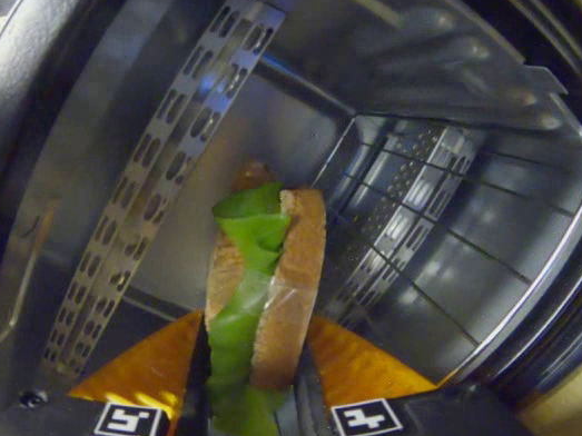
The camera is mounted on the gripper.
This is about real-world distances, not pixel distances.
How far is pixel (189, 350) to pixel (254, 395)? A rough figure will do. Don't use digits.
Twenty-six millimetres.

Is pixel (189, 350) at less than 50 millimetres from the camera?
No.

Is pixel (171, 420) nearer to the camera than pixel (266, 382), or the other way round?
Pixel (171, 420).

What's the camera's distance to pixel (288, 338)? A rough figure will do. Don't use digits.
Ninety-five millimetres.

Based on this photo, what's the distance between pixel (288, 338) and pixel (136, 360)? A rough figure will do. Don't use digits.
Forty-three millimetres.

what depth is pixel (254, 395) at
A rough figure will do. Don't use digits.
Ninety-nine millimetres.

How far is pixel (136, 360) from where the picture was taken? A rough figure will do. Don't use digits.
Eighty-seven millimetres.

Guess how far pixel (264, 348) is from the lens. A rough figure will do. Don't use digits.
Ninety-four millimetres.

